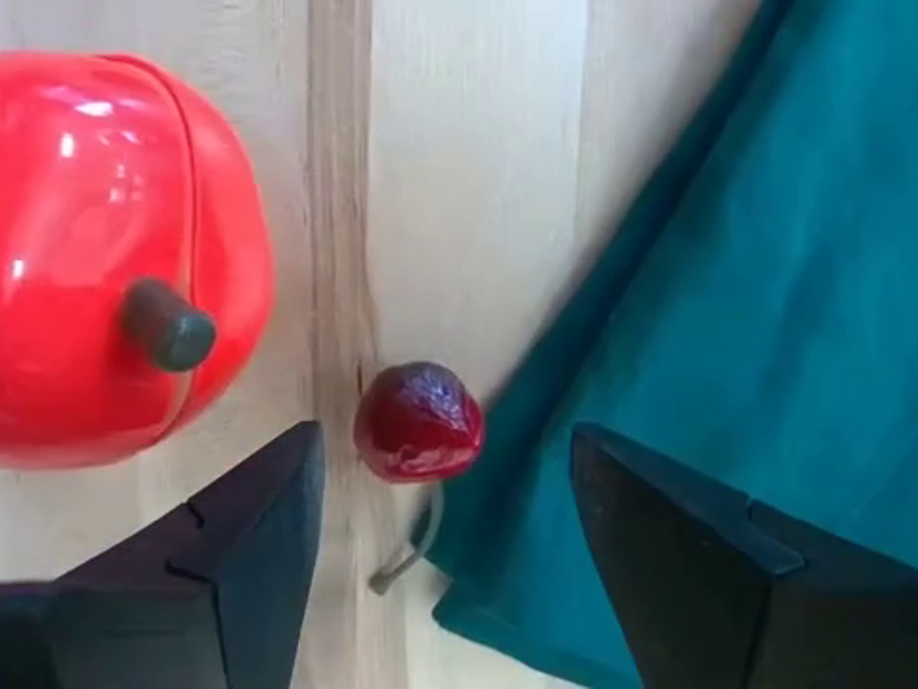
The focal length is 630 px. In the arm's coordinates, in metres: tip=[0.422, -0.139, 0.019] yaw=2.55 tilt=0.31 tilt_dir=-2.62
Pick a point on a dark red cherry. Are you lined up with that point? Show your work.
Dark red cherry: at (417, 422)
Spot straight below the gripper: (461, 445)
Gap right in the picture: about -0.009 m
Gap up in the picture: about 0.004 m
Picture right, in the arm's axes = (cos(yaw), sin(yaw)) = (cos(2.55), sin(2.55)) = (-0.830, 0.558)
Picture up, in the arm's axes = (-sin(yaw), cos(yaw)) = (-0.558, -0.830)
Move = gap right * picture right + gap up * picture up = -0.009 * (-0.830, 0.558) + 0.004 * (-0.558, -0.830) = (0.005, -0.008) m
Goal = tip + move = (0.422, -0.139) + (0.005, -0.008) = (0.427, -0.147) m
Distance to move = sqrt(0.005^2 + (-0.008)^2) = 0.009 m
Lined up (within 0.02 m)? 0.009 < 0.02, so yes
